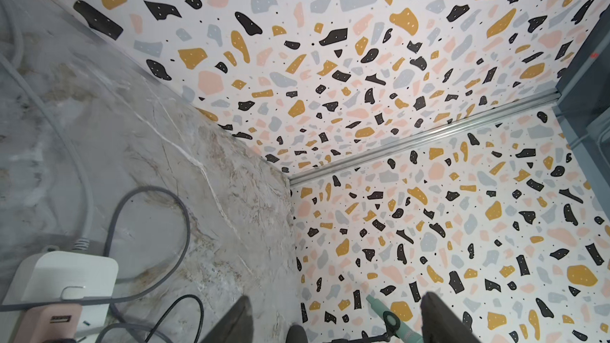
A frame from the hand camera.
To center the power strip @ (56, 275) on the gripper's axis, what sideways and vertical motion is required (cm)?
28.7 to the left, 11.2 down
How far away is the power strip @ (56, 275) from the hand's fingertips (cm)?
32.8
